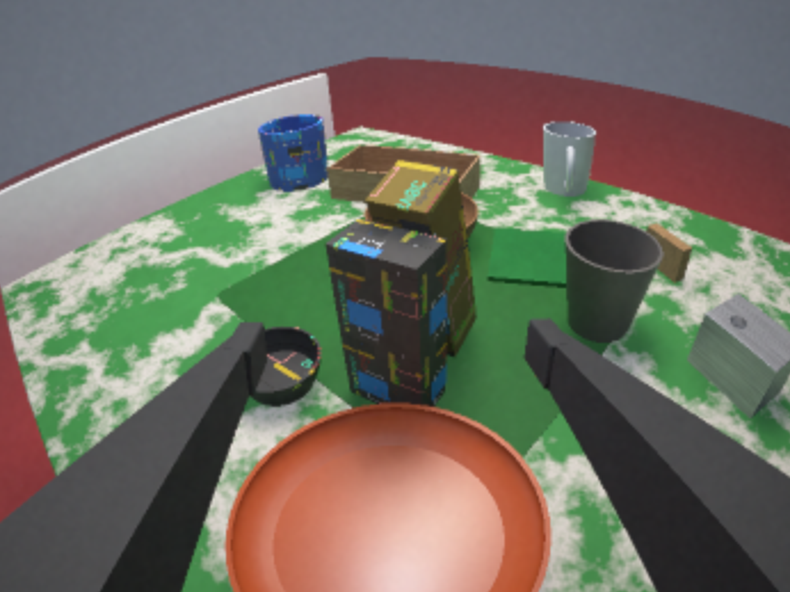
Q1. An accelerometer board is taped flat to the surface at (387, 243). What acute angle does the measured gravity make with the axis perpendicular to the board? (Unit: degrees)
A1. 0 deg

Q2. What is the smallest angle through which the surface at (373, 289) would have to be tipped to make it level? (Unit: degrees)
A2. 90 deg

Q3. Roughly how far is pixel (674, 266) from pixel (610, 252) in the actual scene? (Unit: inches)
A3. 3.9in

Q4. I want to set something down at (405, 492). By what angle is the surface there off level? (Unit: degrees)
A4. 0 deg

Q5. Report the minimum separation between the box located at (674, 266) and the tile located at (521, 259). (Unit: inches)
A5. 2.7in

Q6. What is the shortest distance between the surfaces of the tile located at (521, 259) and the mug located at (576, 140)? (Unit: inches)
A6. 3.1in

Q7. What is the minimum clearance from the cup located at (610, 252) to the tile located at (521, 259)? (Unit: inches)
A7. 0.7in

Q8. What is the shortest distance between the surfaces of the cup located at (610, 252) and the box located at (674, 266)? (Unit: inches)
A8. 3.2in

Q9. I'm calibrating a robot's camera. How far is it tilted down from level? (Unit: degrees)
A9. 36 deg

